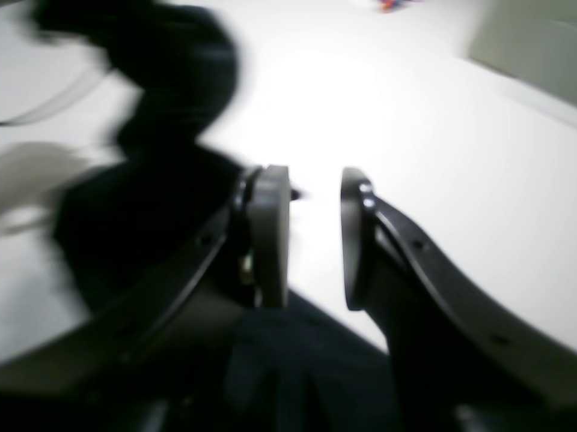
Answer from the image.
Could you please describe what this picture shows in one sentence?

Two dark gripper fingers are held open above a white surface, with a blurry, dark, fabric-like item lying on the left and below them.

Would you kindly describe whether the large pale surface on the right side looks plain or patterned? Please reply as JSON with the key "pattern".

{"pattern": "plain"}

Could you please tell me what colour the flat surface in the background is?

The flat surface is white.

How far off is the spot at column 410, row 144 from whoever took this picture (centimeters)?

about 39.1 cm

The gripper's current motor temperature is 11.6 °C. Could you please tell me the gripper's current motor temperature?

It is 11.6 °C.

